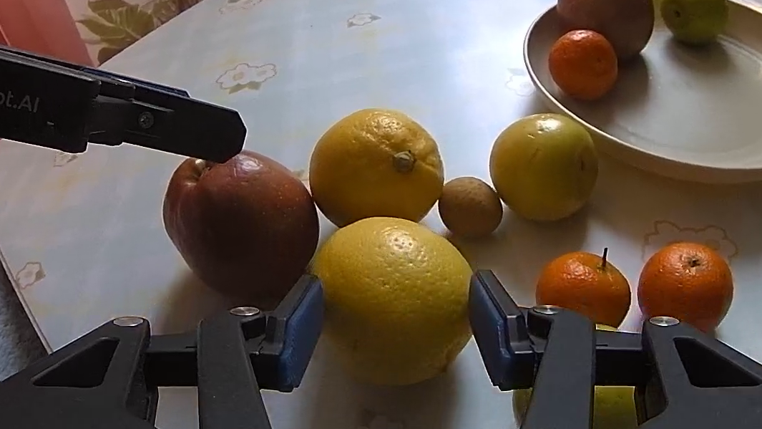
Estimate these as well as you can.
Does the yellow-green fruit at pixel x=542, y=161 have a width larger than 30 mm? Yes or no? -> yes
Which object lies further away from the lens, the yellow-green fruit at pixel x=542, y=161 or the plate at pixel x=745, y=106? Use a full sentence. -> Comparing how far the yellow-green fruit at pixel x=542, y=161 and the plate at pixel x=745, y=106 are from the camera, the farther is the plate.
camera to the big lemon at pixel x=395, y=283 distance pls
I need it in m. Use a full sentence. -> The big lemon at pixel x=395, y=283 appears at a camera distance of 0.134 m.
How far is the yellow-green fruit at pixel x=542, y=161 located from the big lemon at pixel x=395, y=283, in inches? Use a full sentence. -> The segment joining the yellow-green fruit at pixel x=542, y=161 and the big lemon at pixel x=395, y=283 has a length of 4.1 in.
